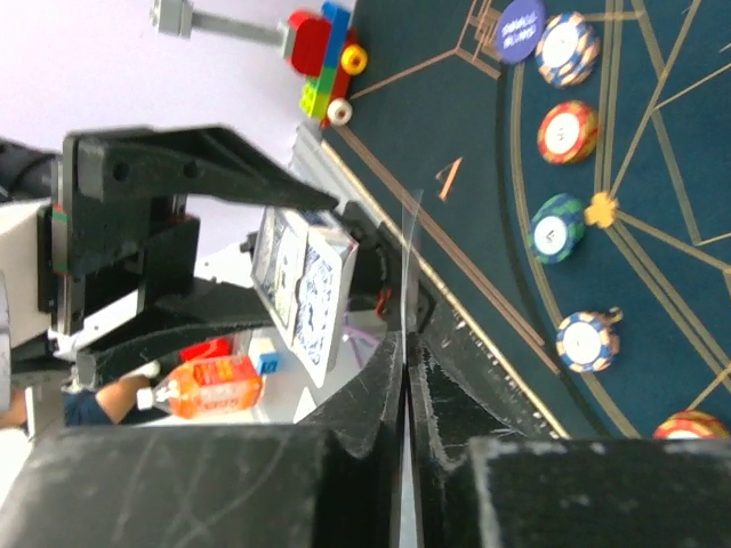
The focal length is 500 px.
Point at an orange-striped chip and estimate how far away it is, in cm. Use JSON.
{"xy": [570, 122], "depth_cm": 33.8}
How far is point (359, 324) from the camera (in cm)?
61.8
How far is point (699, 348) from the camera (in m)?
0.290
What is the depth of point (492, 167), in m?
0.421
